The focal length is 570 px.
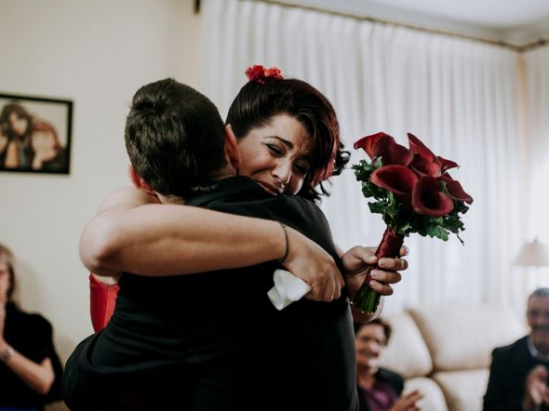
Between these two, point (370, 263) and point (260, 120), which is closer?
point (370, 263)

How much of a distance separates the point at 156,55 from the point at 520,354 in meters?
2.80

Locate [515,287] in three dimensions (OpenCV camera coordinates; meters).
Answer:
(2.02, 0.69, 4.74)

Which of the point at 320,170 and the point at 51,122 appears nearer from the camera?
the point at 320,170

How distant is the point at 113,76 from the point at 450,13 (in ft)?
8.65

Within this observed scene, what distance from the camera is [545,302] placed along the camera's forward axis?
318 centimetres

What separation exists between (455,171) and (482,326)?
3.87 feet

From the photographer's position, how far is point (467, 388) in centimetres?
369

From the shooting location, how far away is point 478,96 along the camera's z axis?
4.58 meters

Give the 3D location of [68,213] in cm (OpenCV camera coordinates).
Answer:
(-119, 5, 330)

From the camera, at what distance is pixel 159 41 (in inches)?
140

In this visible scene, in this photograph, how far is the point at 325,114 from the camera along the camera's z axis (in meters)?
1.50

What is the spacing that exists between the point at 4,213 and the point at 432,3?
10.6ft

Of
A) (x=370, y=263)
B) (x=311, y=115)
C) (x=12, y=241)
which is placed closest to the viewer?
(x=370, y=263)

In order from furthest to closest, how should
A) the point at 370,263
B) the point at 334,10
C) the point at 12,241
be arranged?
the point at 334,10 > the point at 12,241 > the point at 370,263

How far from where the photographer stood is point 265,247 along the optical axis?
876mm

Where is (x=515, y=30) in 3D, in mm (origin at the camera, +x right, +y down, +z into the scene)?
(2064, -1499, 4824)

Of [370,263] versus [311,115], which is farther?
[311,115]

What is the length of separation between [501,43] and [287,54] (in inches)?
80.8

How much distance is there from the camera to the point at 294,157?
1.49 meters

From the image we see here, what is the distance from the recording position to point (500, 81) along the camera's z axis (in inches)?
185

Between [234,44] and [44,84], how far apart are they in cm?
118

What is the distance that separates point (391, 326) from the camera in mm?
3618
